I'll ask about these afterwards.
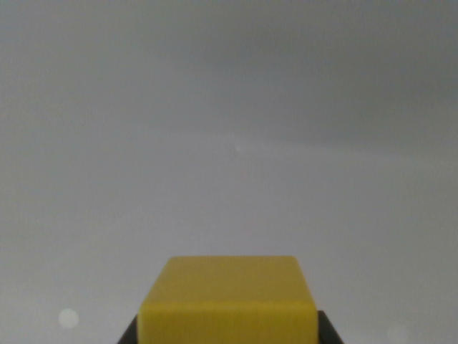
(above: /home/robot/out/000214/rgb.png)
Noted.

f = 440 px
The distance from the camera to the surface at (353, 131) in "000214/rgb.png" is 320 millimeters.
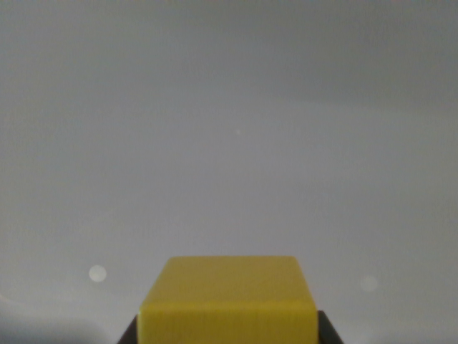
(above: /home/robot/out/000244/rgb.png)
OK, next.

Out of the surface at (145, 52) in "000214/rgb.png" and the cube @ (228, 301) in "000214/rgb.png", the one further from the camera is the surface at (145, 52) in "000214/rgb.png".
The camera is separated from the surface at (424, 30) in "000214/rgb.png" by 313 millimeters.
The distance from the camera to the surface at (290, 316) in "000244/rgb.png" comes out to 103 millimeters.
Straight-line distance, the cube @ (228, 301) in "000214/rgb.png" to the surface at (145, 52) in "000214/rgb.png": 259 millimeters.
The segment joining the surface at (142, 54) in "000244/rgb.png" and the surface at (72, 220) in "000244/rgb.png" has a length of 166 millimeters.
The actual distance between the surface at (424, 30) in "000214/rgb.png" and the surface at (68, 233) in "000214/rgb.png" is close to 300 millimeters.
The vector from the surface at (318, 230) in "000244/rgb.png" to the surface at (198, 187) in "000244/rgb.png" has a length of 116 millimeters.
